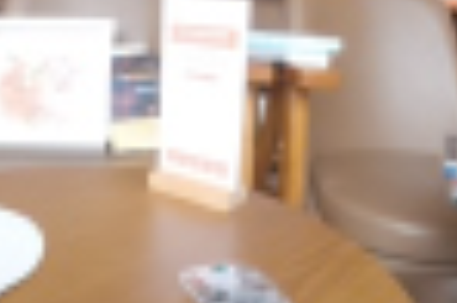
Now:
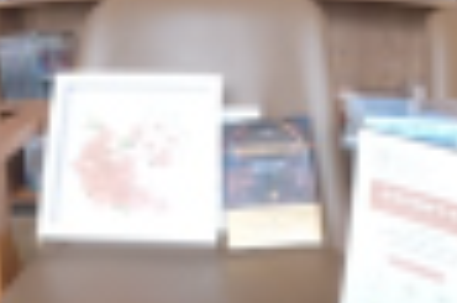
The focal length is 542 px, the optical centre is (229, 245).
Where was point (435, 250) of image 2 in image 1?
[211, 61]
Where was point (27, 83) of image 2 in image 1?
out of view
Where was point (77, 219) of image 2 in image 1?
out of view
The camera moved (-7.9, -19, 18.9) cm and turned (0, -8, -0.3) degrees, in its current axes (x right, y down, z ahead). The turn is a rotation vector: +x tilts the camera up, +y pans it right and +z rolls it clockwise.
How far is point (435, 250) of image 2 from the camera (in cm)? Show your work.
In image 1: (211, 61)
Lens distortion: too large to triangulate
Depth by eye ≈ 33.7 cm
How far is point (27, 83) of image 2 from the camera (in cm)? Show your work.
In image 1: out of view, so can't triangulate
Depth by eye ≈ 179.2 cm
